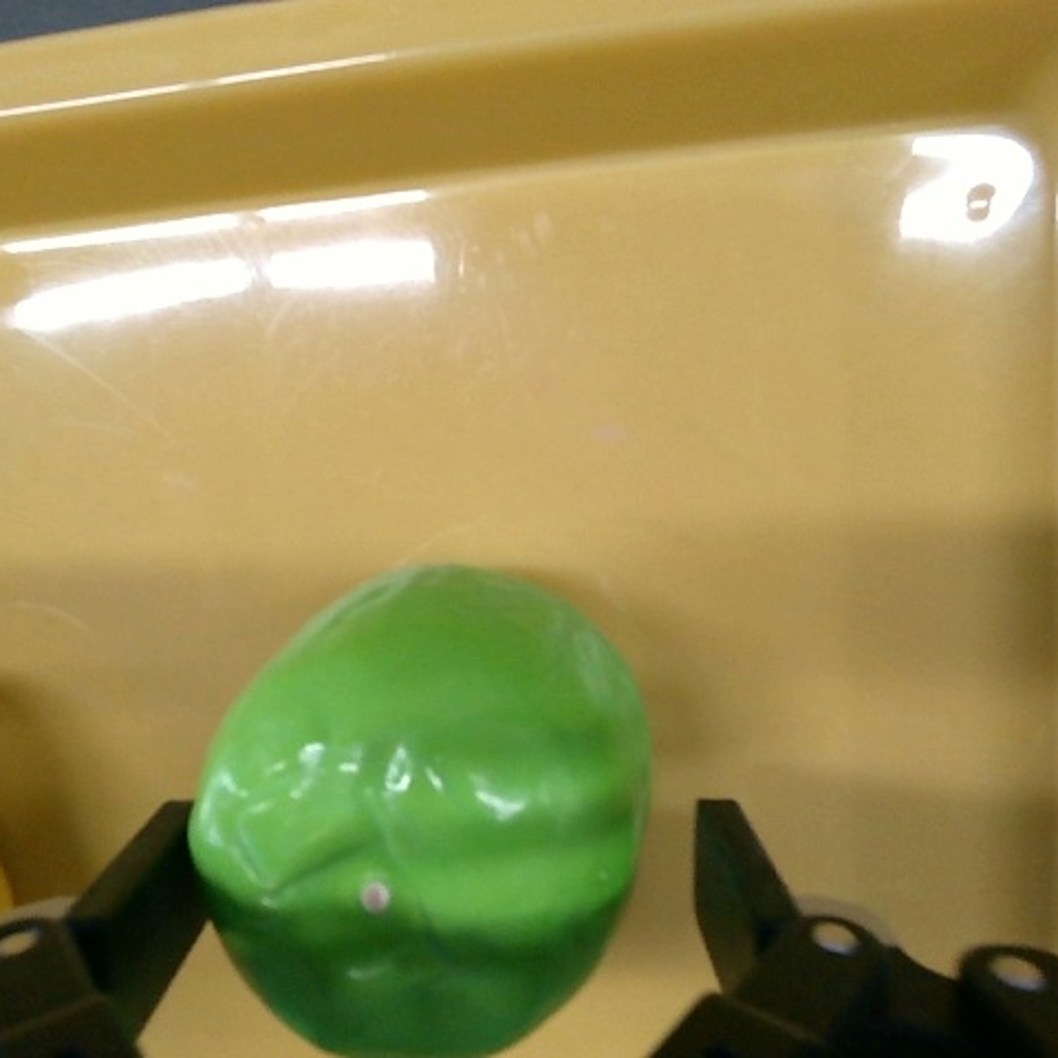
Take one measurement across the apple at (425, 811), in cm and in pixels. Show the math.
True span ≈ 6.8 cm
Edge pixels: (273, 659), (589, 975)
Apparent span = √((589 - 273)² + (975 - 659)²) = 447 px
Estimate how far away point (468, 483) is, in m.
0.177
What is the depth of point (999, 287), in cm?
15.6
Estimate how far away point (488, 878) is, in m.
0.118
